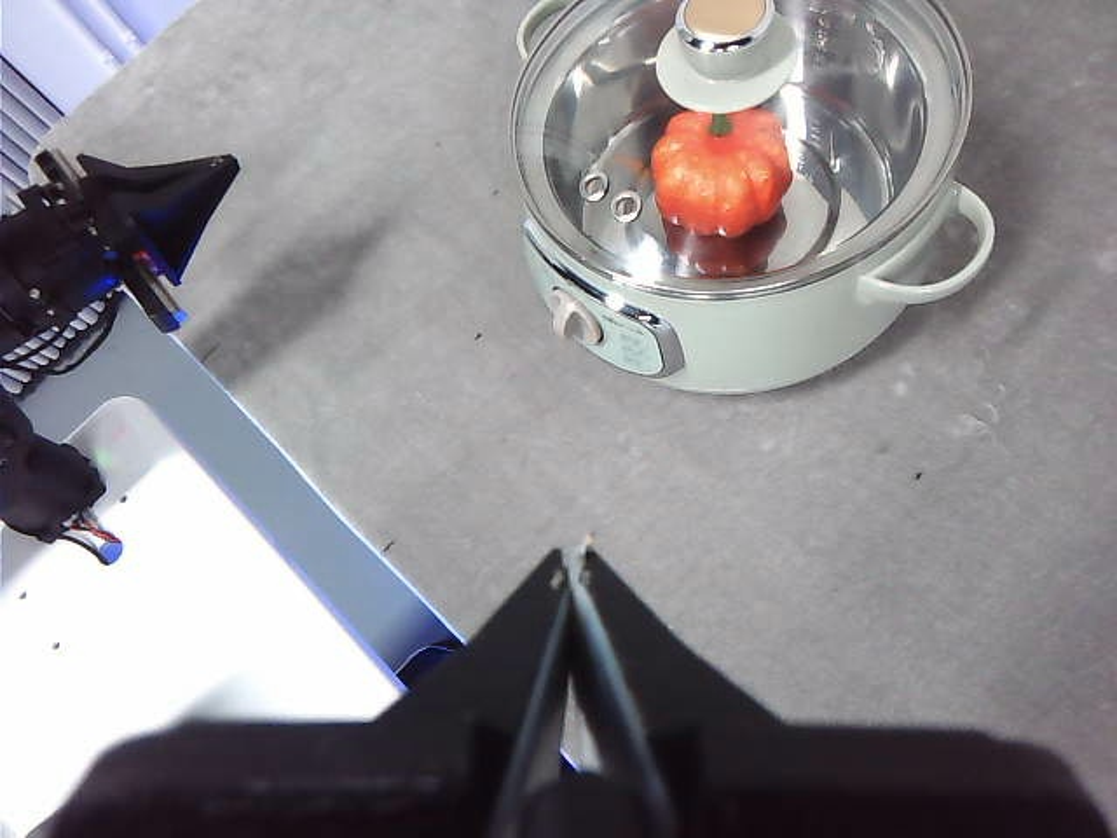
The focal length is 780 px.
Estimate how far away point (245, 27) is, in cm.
73.0
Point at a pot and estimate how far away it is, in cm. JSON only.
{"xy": [753, 330], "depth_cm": 40.1}
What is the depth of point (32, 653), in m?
0.523
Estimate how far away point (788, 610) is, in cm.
44.9
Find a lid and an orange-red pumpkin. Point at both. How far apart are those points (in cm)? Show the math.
Lid: pixel (857, 107), depth ≈ 47.2 cm
Orange-red pumpkin: pixel (719, 173), depth ≈ 44.3 cm
Gap across the image ≈ 10.0 cm
Depth gap = 47.2 − 44.3 = 2.9 cm
Total distance = √(gap across the image² + depth gap²) = √(10.0² + 2.9²) = 10.4 cm
